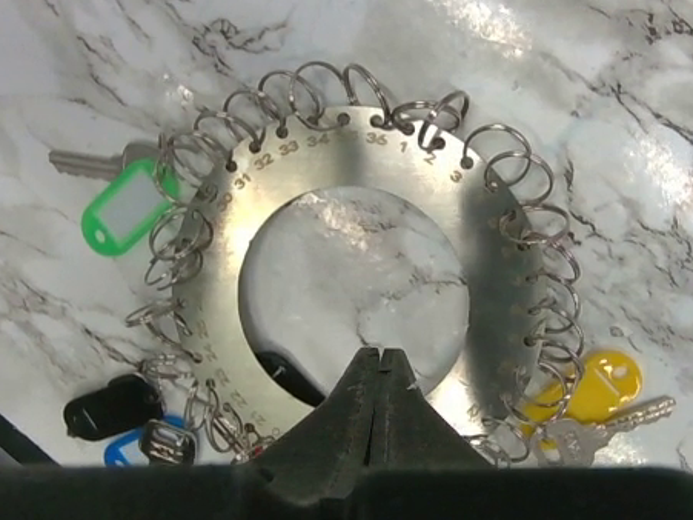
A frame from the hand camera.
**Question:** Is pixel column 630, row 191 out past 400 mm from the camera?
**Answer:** No.

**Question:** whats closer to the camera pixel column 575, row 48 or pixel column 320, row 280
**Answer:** Pixel column 575, row 48.

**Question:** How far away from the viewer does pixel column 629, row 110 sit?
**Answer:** 188 mm.

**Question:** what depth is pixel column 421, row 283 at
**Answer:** 219 mm.

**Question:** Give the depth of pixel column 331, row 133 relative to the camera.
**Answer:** 214 mm.

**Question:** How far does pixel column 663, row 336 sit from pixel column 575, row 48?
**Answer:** 102 mm.

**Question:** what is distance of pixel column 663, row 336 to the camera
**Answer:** 200 mm.

